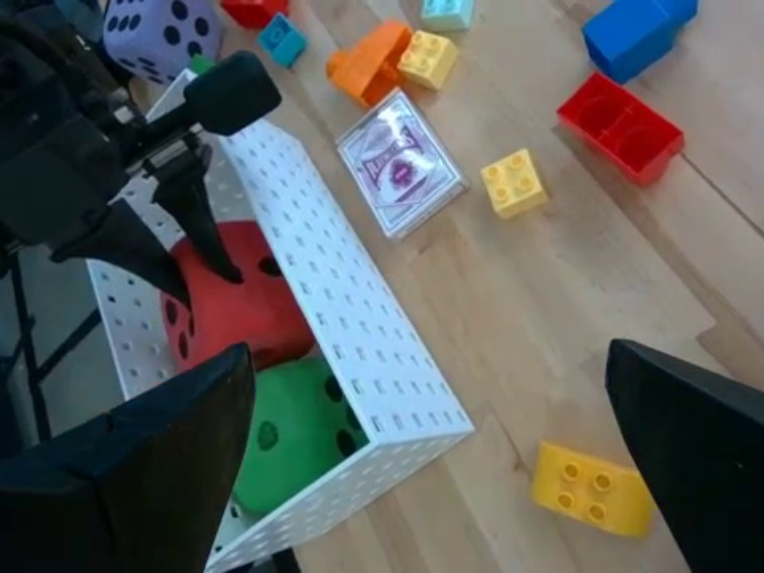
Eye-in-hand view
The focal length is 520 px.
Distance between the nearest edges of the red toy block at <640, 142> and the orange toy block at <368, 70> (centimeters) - 14 centimetres
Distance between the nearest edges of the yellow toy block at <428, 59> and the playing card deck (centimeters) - 1 centimetre
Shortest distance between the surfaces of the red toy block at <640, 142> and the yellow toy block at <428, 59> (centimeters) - 11 centimetres
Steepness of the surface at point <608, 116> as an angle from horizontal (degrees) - 10 degrees
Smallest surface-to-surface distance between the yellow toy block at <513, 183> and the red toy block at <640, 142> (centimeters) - 3 centimetres
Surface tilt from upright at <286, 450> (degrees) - 82 degrees
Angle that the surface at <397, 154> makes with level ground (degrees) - 0 degrees
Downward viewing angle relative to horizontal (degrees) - 57 degrees
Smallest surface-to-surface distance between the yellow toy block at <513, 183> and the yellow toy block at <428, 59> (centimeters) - 9 centimetres
